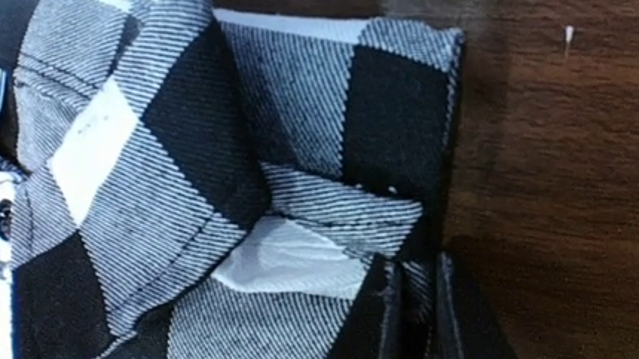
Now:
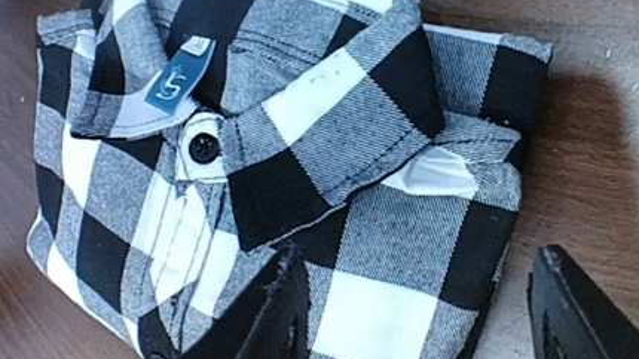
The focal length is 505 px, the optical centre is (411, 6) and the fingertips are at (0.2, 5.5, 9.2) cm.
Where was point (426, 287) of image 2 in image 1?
out of view
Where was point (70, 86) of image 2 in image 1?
out of view
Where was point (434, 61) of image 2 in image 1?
[253, 84]
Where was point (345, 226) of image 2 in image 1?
[168, 343]
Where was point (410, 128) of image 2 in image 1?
[210, 213]
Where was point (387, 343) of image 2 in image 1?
out of view
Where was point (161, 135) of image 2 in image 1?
out of view
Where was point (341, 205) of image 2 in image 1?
[129, 334]
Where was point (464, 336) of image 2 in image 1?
out of view
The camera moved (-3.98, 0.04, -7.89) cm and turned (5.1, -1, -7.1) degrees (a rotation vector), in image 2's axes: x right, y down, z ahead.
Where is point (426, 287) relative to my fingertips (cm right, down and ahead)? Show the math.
Match in image 1: out of view, so can't triangulate
Depth ≈ 14.9 cm
Right of the camera ≈ 0.5 cm
Down from the camera ≈ 9.3 cm
From the fingertips = (right, down, depth) - fingertips = (0.5, 9.3, 14.9) - (0.2, 5.5, 9.2) = (0.3, 3.8, 5.7) cm
Between the fingers? no
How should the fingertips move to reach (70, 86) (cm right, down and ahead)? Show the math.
Match in image 1: out of view, so can't triangulate
Depth ≈ 21.3 cm
Right of the camera ≈ -17.3 cm
Down from the camera ≈ 4.1 cm
From the fingertips = (right, down, depth) - fingertips = (-17.3, 4.1, 21.3) - (0.2, 5.5, 9.2) = (-17.5, -1.4, 12.1) cm
Between the fingers? no
